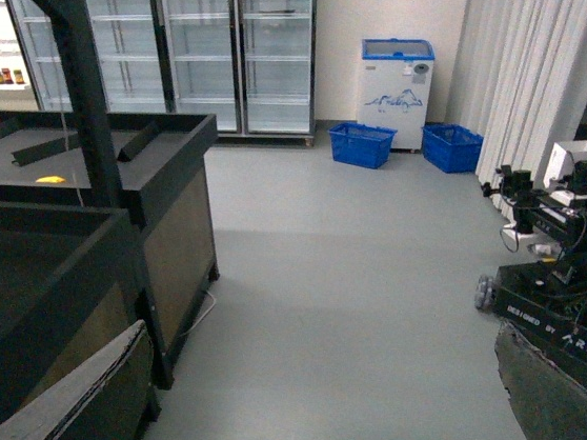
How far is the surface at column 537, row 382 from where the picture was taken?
86 mm
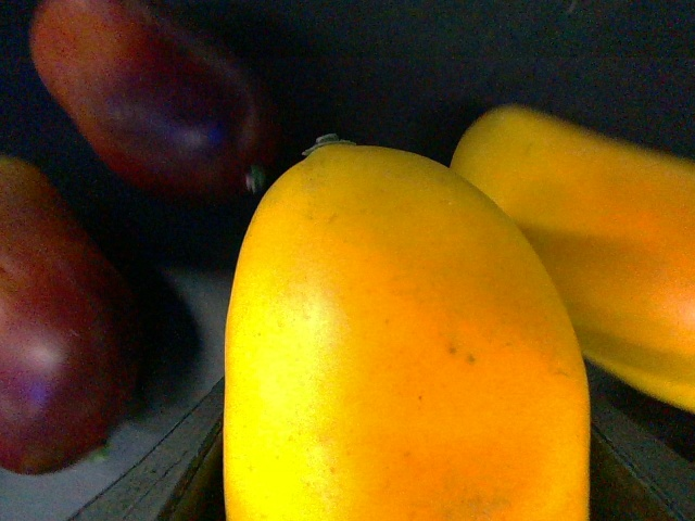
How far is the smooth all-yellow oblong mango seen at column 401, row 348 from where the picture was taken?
61 mm
